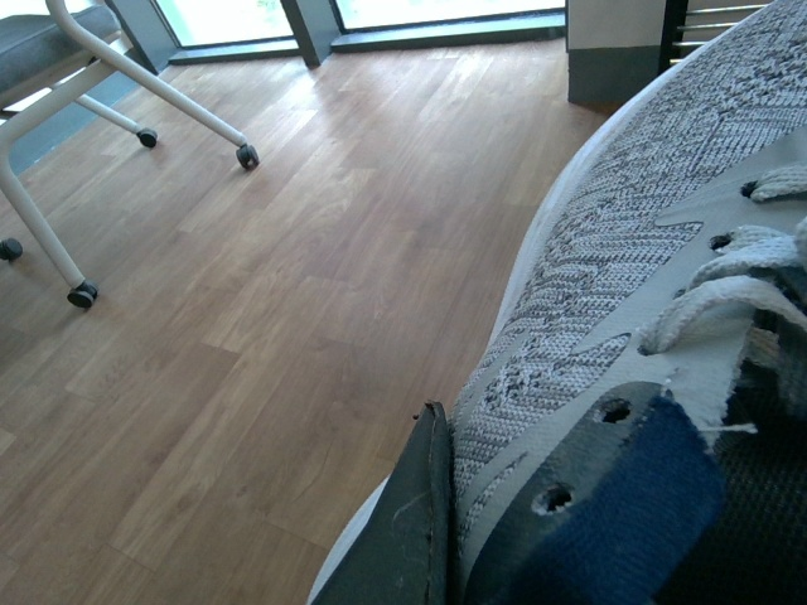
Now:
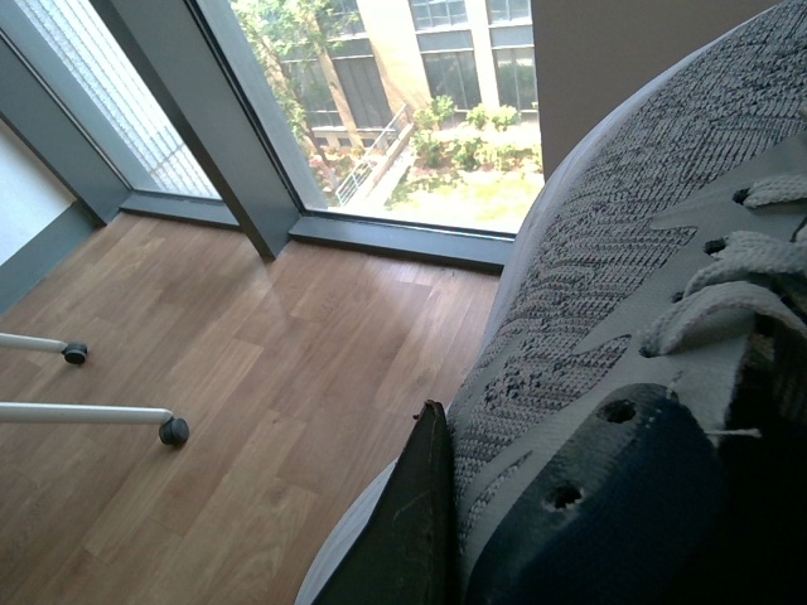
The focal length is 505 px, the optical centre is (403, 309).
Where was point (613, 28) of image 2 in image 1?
out of view
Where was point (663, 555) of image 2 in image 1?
on the gripper
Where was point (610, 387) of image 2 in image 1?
on the gripper
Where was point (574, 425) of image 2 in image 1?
on the gripper
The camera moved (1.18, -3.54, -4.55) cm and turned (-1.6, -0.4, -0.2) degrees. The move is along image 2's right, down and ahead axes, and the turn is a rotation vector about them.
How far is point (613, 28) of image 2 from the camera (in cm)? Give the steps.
In image 1: out of view, so can't triangulate
Depth ≈ 40.3 cm
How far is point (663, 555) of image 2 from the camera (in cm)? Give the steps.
In image 1: it moves with the camera, so can't triangulate
Depth ≈ 5.4 cm
